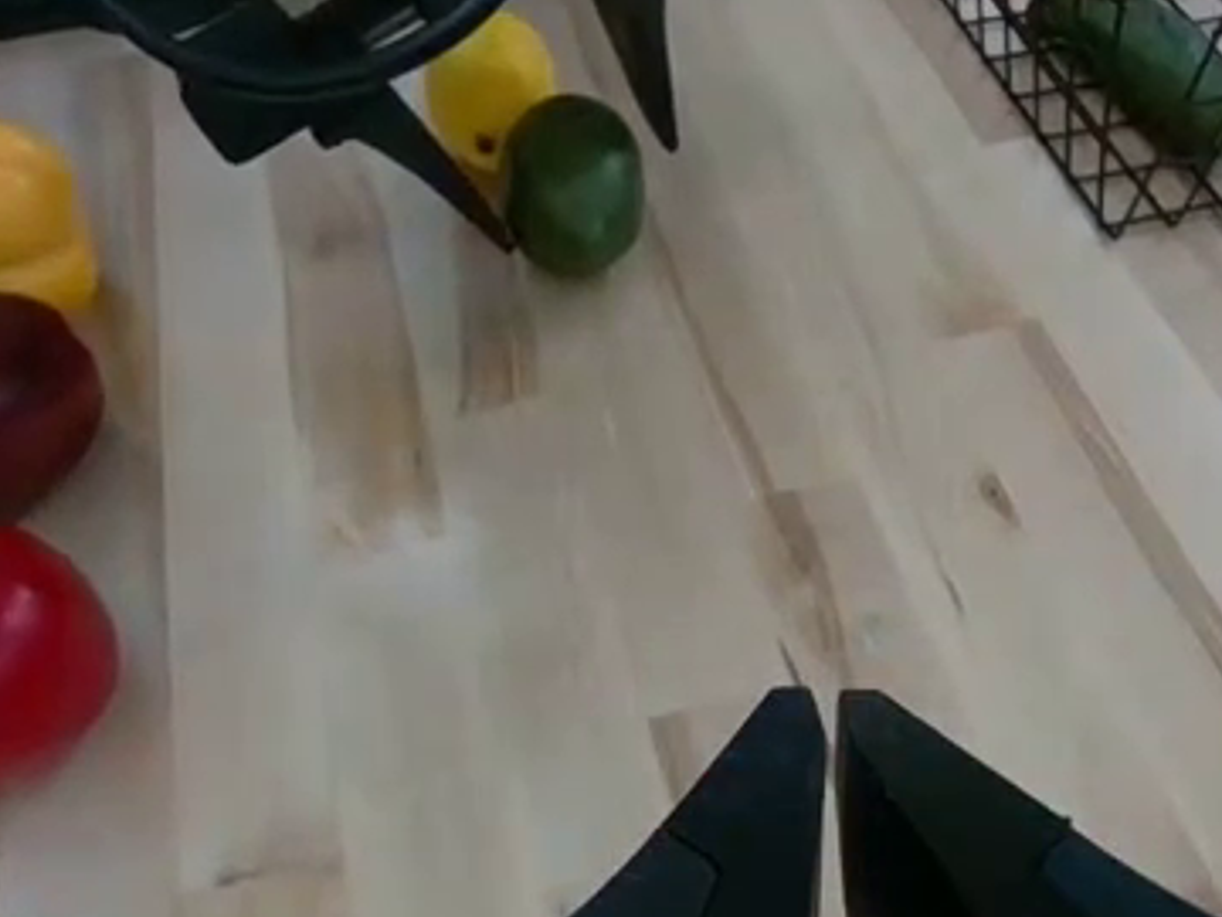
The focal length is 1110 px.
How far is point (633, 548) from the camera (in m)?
0.347
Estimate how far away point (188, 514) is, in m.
0.354
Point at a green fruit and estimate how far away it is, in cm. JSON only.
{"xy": [571, 164], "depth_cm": 38.0}
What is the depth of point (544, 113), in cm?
38.8
